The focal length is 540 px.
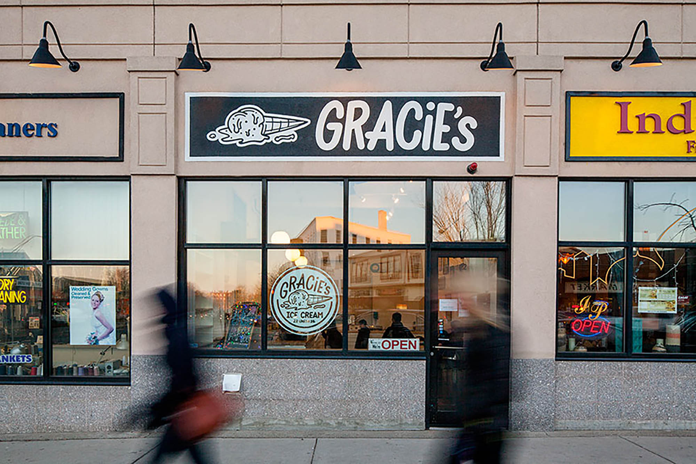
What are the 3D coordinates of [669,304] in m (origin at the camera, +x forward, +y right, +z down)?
(7.25, 4.36, 0.98)

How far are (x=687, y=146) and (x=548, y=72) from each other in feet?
6.88

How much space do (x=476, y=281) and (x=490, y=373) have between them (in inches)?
30.9

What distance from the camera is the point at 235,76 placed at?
7.26 metres

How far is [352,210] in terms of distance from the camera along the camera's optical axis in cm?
730

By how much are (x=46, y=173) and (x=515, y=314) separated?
259 inches

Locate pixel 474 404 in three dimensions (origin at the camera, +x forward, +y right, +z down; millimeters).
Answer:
(3916, 925, 1263)

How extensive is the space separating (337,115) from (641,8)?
14.1 ft

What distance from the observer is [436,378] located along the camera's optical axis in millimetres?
7180

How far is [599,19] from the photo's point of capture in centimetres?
716

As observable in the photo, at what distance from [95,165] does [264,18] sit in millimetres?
3042

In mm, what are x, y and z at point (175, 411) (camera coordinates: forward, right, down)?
(4254, -1370, 1430)

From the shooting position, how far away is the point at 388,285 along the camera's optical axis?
7.27m

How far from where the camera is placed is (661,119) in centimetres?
714

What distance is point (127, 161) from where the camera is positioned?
7266mm

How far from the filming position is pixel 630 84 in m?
7.14

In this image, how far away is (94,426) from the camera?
23.5 ft

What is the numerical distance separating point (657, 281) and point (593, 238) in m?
1.05
